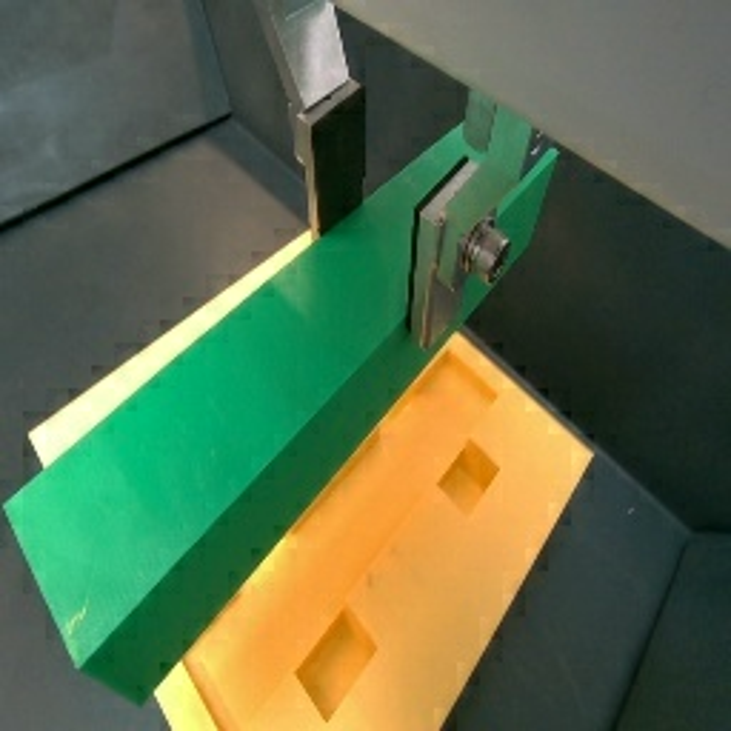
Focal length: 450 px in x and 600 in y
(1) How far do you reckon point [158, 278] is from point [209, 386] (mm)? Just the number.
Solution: 307
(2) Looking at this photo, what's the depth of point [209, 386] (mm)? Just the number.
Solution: 115
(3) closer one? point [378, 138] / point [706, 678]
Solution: point [706, 678]
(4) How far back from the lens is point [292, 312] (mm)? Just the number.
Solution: 129
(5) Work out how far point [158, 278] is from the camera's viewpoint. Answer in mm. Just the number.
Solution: 385
